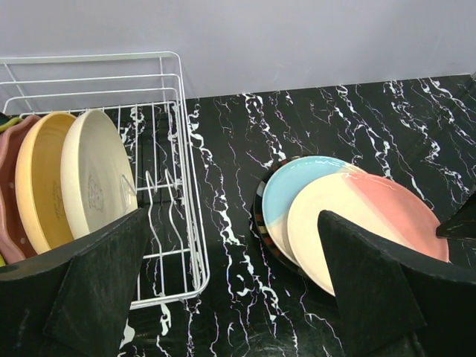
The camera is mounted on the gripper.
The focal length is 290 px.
To bring the yellow plate at (37,174) to the middle of the view, should the viewport pan right or left?

Left

From the viewpoint of someone looking back toward the camera, is the yellow plate at (37,174) on their left or right?

Right

If this photo were placed immediately to the right of another photo, would the beige plate at (97,174) be closer to the join than to this photo's outer edge?

Yes

